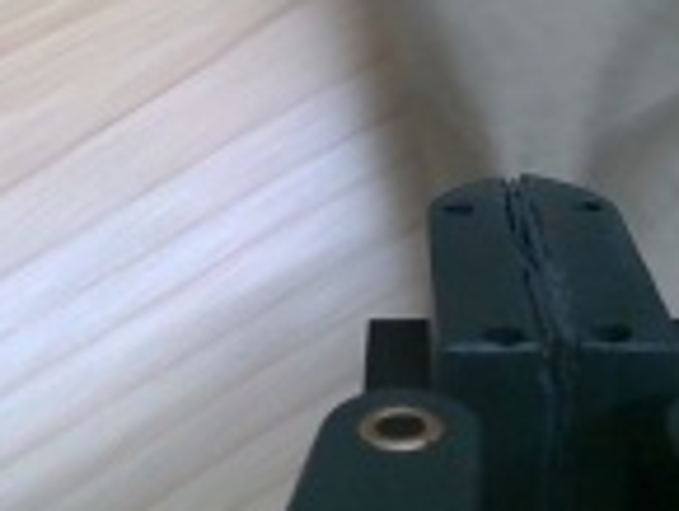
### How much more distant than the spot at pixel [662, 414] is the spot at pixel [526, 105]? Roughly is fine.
The front-to-back separation from the spot at pixel [662, 414] back to the spot at pixel [526, 105] is 56 millimeters.

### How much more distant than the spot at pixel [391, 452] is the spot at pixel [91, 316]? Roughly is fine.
The front-to-back separation from the spot at pixel [391, 452] back to the spot at pixel [91, 316] is 57 millimeters.

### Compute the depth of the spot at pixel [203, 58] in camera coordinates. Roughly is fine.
Seen from the camera, the spot at pixel [203, 58] lies at a depth of 143 millimeters.

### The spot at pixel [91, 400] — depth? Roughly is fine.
The spot at pixel [91, 400] sits 125 millimeters from the camera.

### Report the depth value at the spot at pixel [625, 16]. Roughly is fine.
The spot at pixel [625, 16] lies at roughly 144 millimeters from the camera.

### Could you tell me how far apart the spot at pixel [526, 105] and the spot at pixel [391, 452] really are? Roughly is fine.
The 3D distance between the spot at pixel [526, 105] and the spot at pixel [391, 452] comes to 70 millimeters.

